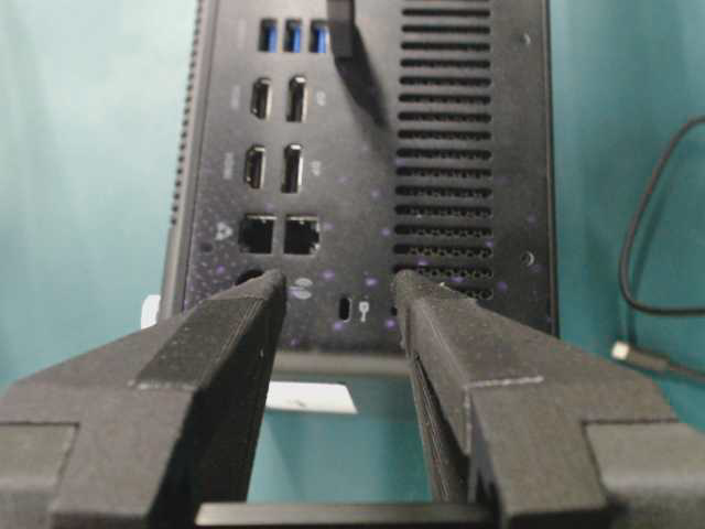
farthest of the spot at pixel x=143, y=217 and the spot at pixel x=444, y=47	The spot at pixel x=143, y=217.
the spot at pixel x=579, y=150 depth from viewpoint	42 centimeters.
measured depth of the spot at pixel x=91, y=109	44 centimeters.
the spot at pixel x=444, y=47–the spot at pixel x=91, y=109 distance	28 centimeters.
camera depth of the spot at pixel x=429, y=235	22 centimeters.
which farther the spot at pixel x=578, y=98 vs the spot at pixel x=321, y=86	The spot at pixel x=578, y=98.
